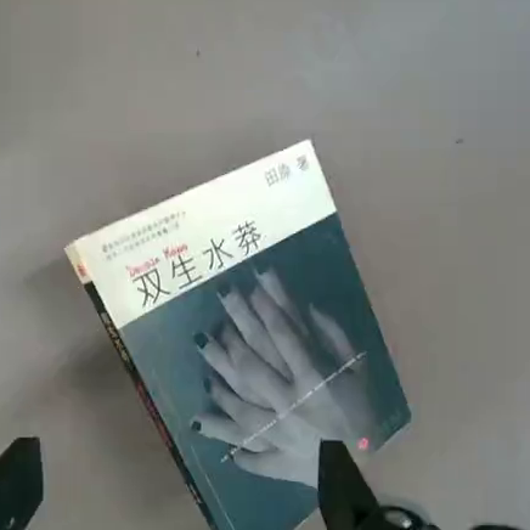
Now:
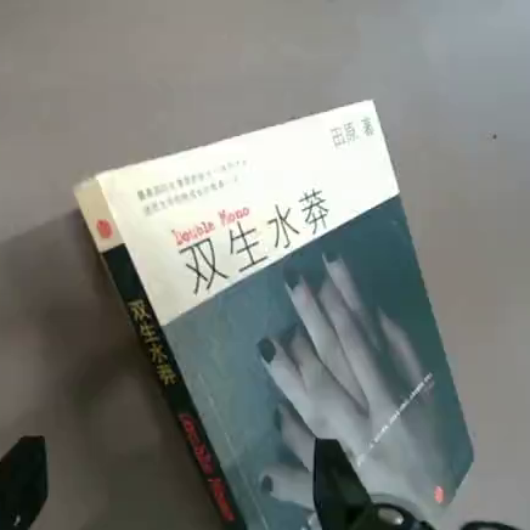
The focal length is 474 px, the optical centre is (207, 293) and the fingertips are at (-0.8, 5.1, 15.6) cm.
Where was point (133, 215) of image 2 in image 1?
[98, 262]
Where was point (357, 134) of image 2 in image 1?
[292, 171]
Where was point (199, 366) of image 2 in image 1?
[146, 351]
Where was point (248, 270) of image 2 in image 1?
[186, 287]
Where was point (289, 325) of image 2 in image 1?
[220, 321]
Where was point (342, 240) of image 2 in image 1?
[273, 255]
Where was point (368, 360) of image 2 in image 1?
[295, 343]
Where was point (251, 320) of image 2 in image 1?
[187, 320]
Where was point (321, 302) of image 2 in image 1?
[251, 303]
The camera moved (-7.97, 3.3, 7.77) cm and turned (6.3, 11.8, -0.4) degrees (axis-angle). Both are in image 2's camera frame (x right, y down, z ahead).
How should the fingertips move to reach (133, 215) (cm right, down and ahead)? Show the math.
Same point in image 1: (98, 262)
Lens distortion: small
Without the rotation = (98, 262) rotated by (-6.3, -11.8, 0.4) degrees = (-11, 313)
Shift in x = -11 - 133 = -144 px
Pixels from centre = -11 - 207 = -218 px
Depth = (focal length * move right - pixels from centre * move ahead) / shift = (474 * (-7.97) - (-218) * 7.77) / (-144) = (-3777.78 - (-1693.86)) / (-144) = -2083.92 / (-144) = 14.5 cm
Right of the camera = (x - centre x) * depth / focal length = (133 - 207) * 14.5 / 474 = -2.3 cm
Down from the camera = (y - centre y) * depth / focal length = (215 - 293) * 14.5 / 474 = -2.4 cm
Offset = (right, down, depth) - fingertips = (-2.3, -2.4, 14.5) - (-0.8, 5.1, 15.6) = (-1.5, -7.5, -1.1) cm
If I closed now, would that point be between the fingertips? no
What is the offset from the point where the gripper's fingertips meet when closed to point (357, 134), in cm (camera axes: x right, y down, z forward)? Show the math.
Same point in image 1: (292, 171)
Lens distortion: small
Without the rotation = (292, 171) rotated by (-6.3, -11.8, 0.4) degrees = (193, 227)
Shift in x = 193 - 357 = -164 px
Pixels from centre = 193 - 207 = -14 px
Depth = (focal length * move right - pixels from centre * move ahead) / shift = (474 * (-7.97) - (-14) * 7.77) / (-164) = (-3777.78 - (-108.78)) / (-164) = -3669 / (-164) = 22.4 cm
Right of the camera = (x - centre x) * depth / focal length = (357 - 207) * 22.4 / 474 = 7.1 cm
Down from the camera = (y - centre y) * depth / focal length = (134 - 293) * 22.4 / 474 = -7.5 cm
Offset = (right, down, depth) - fingertips = (7.1, -7.5, 22.4) - (-0.8, 5.1, 15.6) = (7.9, -12.6, 6.8) cm
If I closed now, would that point be between the fingertips? no
